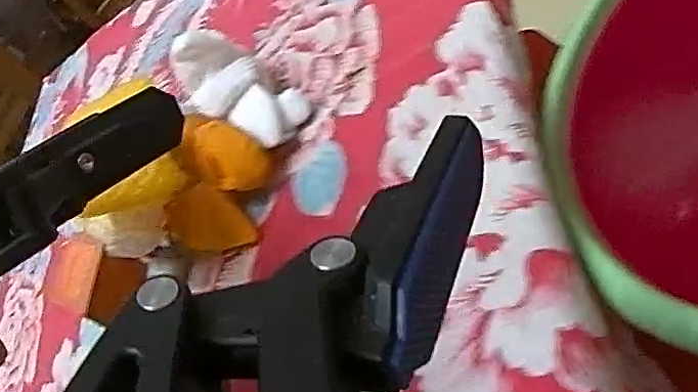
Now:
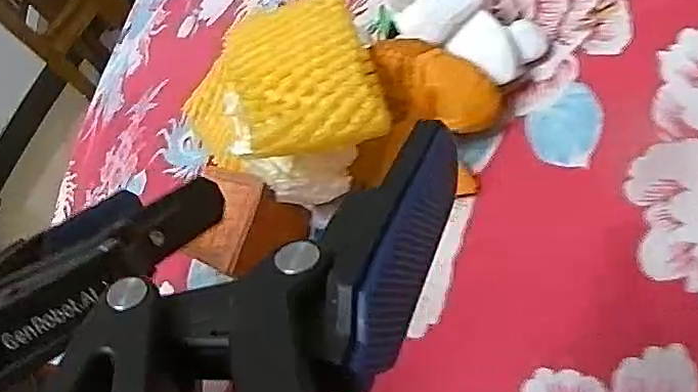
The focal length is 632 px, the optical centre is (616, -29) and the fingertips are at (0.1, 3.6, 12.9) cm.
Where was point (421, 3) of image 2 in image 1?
[208, 82]
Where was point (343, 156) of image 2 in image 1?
[150, 214]
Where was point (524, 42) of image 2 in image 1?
[290, 109]
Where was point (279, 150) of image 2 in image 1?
[96, 212]
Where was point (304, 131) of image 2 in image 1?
[105, 196]
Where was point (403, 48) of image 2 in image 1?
[193, 121]
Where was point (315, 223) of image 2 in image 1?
[151, 274]
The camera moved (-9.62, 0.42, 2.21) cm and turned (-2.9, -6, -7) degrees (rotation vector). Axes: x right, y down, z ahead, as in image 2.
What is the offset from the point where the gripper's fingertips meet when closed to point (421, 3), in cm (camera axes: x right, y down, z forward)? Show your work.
Same point in image 1: (208, 82)
Lens distortion: too large to triangulate
Estimated depth ~ 26.6 cm
Right of the camera ~ -8.5 cm
Down from the camera ~ 1.4 cm
From the fingertips = (right, down, depth) - fingertips = (-8.5, 1.4, 26.6) - (0.1, 3.6, 12.9) = (-8.6, -2.2, 13.7) cm
Would closing now pinch that exact spot? no
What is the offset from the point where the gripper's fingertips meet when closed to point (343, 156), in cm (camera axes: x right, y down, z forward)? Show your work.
Same point in image 1: (150, 214)
Lens distortion: too large to triangulate
Estimated depth ~ 21.6 cm
Right of the camera ~ -10.3 cm
Down from the camera ~ 7.0 cm
From the fingertips = (right, down, depth) - fingertips = (-10.3, 7.0, 21.6) - (0.1, 3.6, 12.9) = (-10.4, 3.4, 8.7) cm
Would closing now pinch that exact spot? no
